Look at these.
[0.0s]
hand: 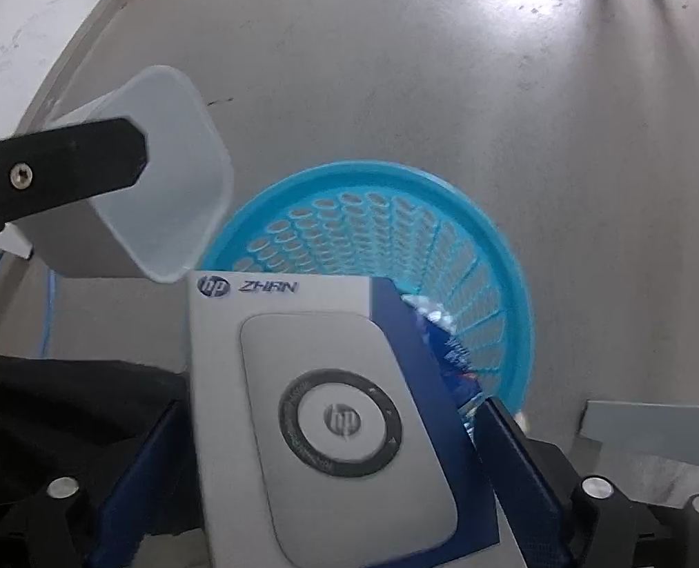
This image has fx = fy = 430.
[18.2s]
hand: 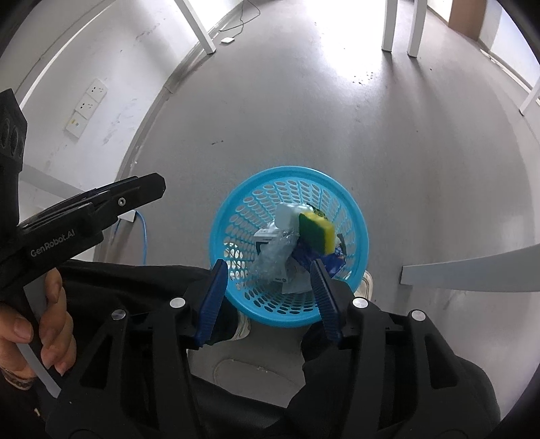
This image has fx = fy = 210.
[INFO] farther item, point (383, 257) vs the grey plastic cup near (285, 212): point (383, 257)
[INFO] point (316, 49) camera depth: 29 inches
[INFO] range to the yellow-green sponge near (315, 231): 13 inches
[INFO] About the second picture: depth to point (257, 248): 18 inches
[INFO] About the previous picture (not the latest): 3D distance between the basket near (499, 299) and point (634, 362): 14 inches
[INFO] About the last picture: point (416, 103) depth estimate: 22 inches
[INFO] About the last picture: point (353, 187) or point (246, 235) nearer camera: point (246, 235)
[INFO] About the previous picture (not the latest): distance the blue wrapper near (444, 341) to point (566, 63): 22 inches
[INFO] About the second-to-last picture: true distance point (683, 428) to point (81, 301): 31 inches
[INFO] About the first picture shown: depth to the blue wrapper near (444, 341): 15 inches
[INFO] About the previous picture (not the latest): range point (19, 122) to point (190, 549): 34 inches
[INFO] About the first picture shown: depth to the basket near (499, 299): 12 inches
